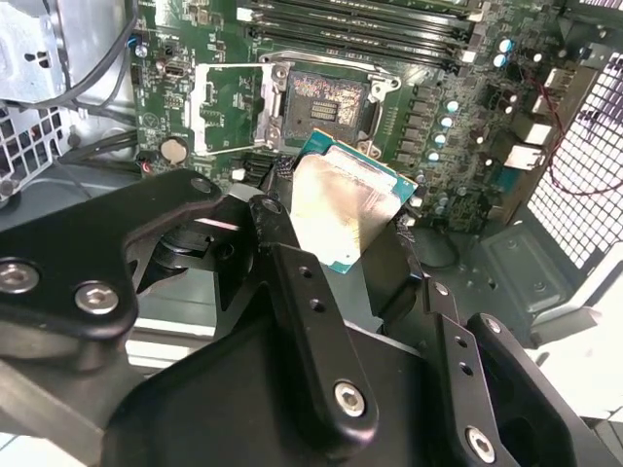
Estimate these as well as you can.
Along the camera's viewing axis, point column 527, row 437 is 9 cm out.
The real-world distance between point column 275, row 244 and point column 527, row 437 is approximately 7 cm.
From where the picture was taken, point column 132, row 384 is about 6 cm away.
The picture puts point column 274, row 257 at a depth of 9 cm.
